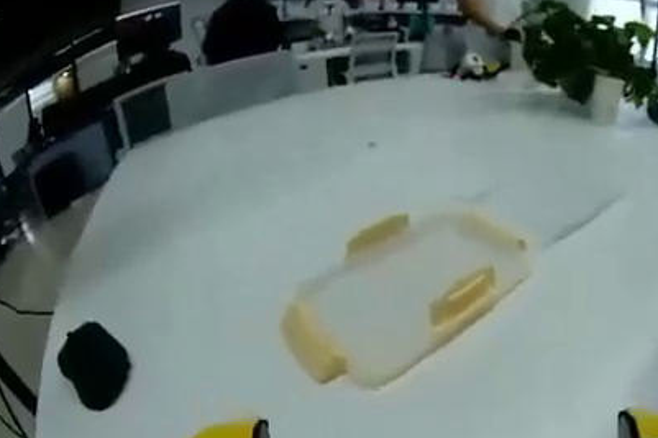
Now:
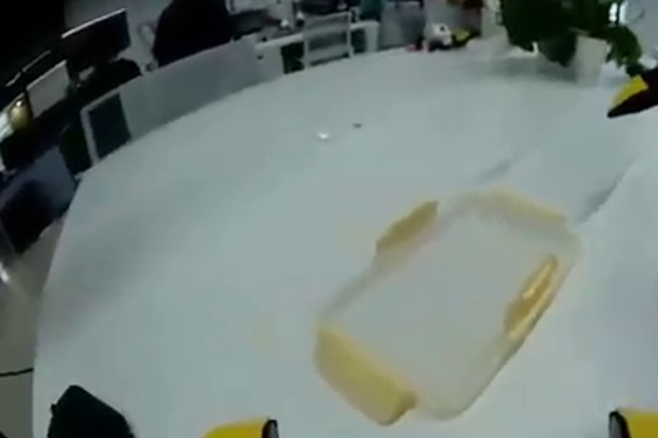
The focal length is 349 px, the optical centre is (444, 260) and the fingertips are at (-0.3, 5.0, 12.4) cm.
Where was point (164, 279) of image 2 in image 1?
[178, 256]
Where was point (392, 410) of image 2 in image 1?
[329, 373]
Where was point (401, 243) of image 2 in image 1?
[370, 247]
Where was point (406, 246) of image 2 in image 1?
[375, 250]
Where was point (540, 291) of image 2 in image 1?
[472, 296]
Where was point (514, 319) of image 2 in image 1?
[440, 315]
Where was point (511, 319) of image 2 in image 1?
[437, 315]
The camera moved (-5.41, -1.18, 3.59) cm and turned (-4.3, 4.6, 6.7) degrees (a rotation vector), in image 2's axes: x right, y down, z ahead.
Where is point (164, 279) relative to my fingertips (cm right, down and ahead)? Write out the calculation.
In image 1: (178, 256)
Lens distortion: too large to triangulate
Depth by eye ≈ 23.4 cm
Right of the camera ≈ -24.7 cm
Down from the camera ≈ 1.7 cm
Offset = (right, down, depth) - fingertips = (-24.7, 1.7, 23.4) - (-0.3, 5.0, 12.4) = (-24.4, -3.3, 11.0) cm
Would the fingertips close on that exact spot? no
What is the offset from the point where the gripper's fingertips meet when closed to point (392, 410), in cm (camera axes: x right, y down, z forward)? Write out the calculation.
In image 1: (329, 373)
Lens distortion: too large to triangulate
Depth by eye ≈ 15.9 cm
Right of the camera ≈ -2.5 cm
Down from the camera ≈ 7.4 cm
Offset = (right, down, depth) - fingertips = (-2.5, 7.4, 15.9) - (-0.3, 5.0, 12.4) = (-2.2, 2.4, 3.5) cm
Would the fingertips close on that exact spot? no
